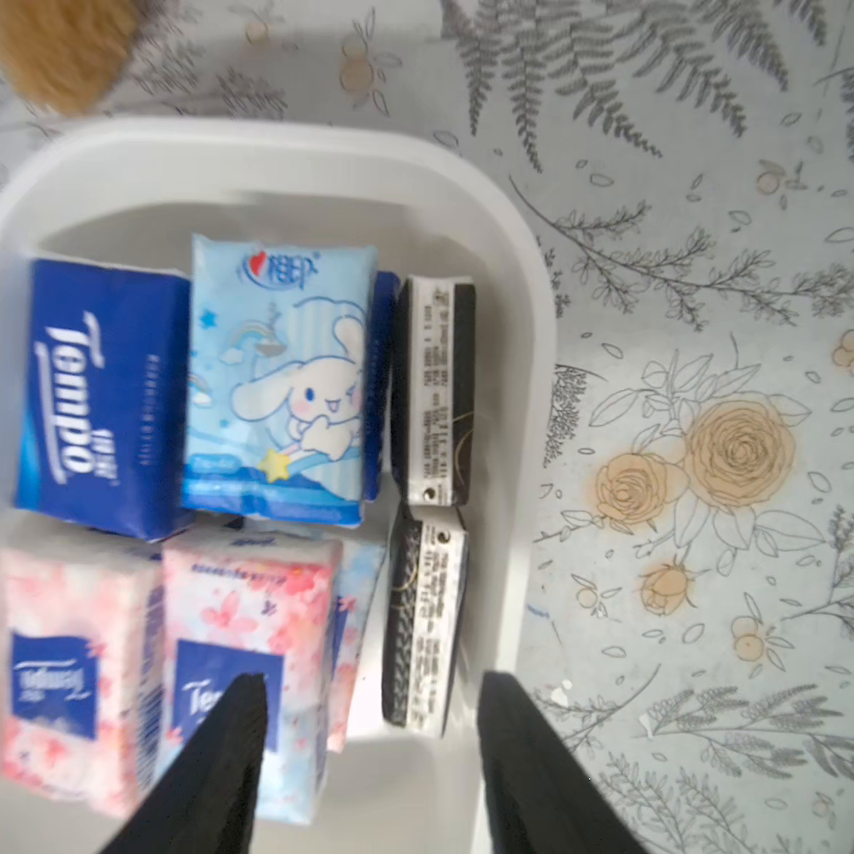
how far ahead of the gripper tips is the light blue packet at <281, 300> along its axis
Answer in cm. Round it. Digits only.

6

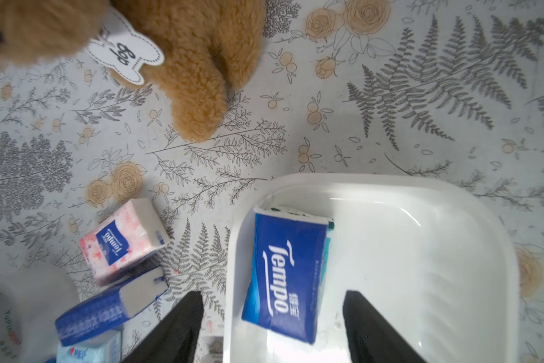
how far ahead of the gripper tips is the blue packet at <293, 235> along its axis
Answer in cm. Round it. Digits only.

4

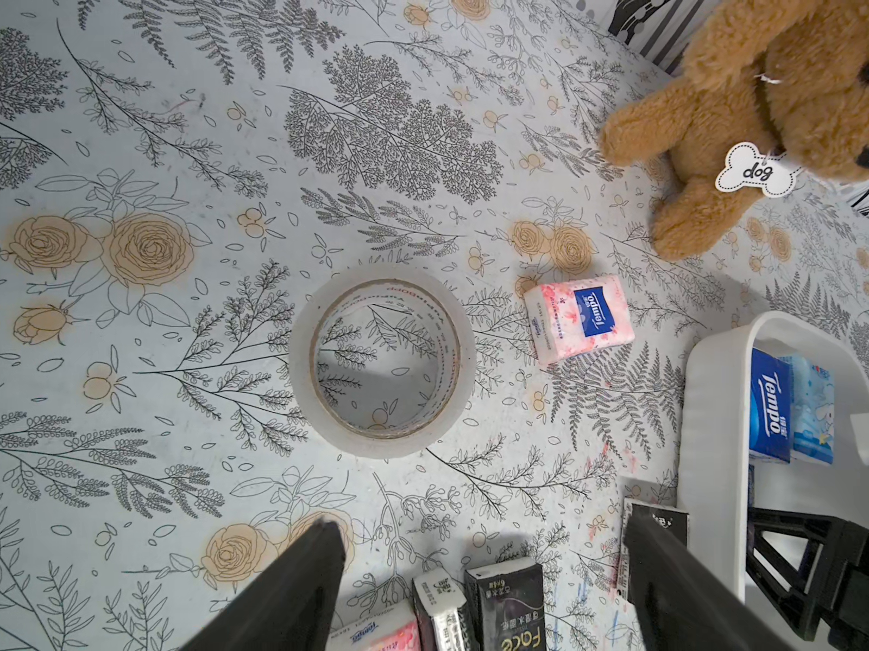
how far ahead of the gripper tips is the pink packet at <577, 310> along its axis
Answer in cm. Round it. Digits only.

18

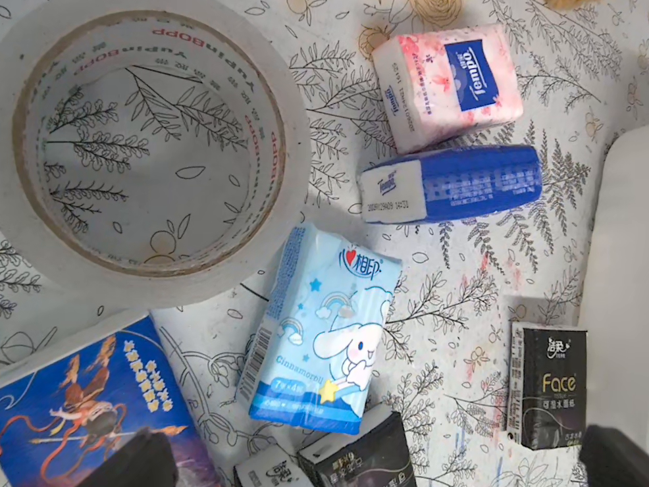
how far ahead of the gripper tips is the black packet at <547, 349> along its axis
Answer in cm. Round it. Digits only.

13

